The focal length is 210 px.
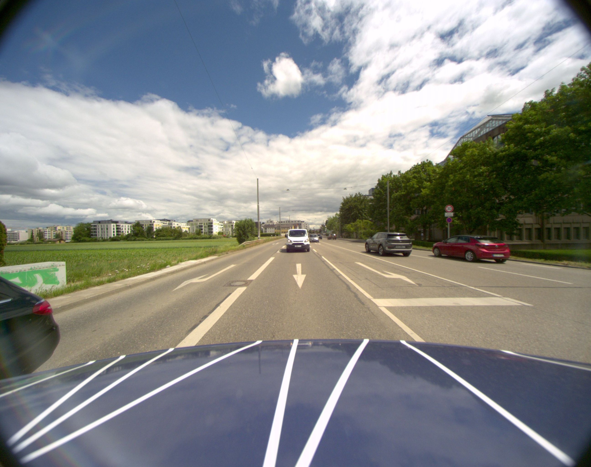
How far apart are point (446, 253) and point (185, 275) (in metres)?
14.4

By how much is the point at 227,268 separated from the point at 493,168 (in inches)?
953

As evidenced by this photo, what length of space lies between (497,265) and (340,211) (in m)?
67.2

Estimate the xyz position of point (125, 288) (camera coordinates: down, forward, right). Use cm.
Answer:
(158, 620, -510)

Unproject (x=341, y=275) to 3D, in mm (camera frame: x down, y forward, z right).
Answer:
(1537, 7991, 1715)

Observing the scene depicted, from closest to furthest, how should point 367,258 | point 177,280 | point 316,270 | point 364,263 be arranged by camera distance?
point 177,280, point 316,270, point 364,263, point 367,258

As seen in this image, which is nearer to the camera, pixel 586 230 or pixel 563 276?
pixel 563 276

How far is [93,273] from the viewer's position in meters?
13.3

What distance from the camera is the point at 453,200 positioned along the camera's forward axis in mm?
21095

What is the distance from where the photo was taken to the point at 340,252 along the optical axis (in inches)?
705

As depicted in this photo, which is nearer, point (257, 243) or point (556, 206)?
point (556, 206)

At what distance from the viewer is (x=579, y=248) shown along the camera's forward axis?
27419 millimetres

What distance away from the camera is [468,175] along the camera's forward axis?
19.7 metres

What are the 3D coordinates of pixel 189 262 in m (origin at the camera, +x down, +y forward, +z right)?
(1.52, 11.89, -6.14)

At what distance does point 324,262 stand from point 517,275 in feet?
25.5

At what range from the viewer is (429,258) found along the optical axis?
13581 mm

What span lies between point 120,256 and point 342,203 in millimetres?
57472

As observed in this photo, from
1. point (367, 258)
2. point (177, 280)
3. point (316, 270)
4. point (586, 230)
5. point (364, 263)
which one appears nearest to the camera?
point (177, 280)

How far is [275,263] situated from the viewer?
11676 mm

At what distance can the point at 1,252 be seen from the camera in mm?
16095

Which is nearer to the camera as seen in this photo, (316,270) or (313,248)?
(316,270)

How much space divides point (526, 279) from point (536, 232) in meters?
33.1

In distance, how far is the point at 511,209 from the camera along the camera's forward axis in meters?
17.5
